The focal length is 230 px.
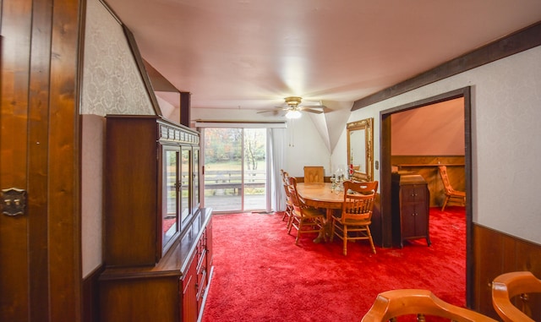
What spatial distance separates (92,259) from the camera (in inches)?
46.6

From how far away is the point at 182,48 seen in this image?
185 centimetres

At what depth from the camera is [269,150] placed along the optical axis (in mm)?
5012

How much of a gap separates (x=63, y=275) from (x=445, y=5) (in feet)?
7.76

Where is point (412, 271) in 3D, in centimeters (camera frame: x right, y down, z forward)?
(162, 126, 261)

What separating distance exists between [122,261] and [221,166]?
407 cm

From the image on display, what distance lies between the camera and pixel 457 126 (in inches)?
175

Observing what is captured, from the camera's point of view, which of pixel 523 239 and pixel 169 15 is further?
pixel 523 239

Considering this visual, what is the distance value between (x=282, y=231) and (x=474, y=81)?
311 centimetres

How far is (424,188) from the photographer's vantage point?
3.37m

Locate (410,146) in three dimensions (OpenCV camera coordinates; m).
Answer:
(2.88, -0.30, 4.71)

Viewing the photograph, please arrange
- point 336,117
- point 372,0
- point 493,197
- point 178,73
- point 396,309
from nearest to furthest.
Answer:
point 396,309 < point 372,0 < point 493,197 < point 178,73 < point 336,117

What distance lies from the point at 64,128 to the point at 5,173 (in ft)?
1.02

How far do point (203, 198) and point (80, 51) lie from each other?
13.1ft

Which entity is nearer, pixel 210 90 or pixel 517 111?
pixel 517 111

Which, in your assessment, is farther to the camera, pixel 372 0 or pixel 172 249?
pixel 172 249

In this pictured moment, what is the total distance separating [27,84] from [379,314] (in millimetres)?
1726

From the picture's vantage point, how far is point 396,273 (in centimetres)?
257

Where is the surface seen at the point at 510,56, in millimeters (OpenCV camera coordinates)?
(1765, -769, 1680)

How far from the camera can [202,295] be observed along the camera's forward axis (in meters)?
1.93

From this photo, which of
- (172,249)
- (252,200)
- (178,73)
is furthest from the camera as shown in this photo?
(252,200)

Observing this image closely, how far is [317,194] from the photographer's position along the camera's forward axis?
3414 mm

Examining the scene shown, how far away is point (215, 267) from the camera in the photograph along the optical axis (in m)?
2.73
